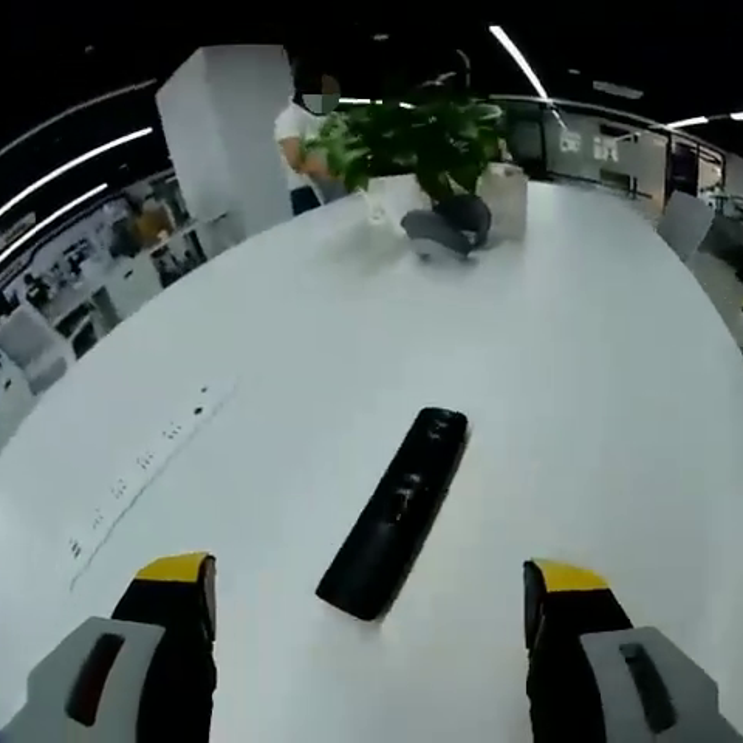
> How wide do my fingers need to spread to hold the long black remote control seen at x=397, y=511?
4.2 centimeters.
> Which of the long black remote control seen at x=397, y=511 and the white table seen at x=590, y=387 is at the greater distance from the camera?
The white table.
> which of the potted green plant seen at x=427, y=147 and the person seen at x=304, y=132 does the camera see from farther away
The person.
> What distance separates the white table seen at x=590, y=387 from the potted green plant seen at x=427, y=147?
43.9 centimeters.
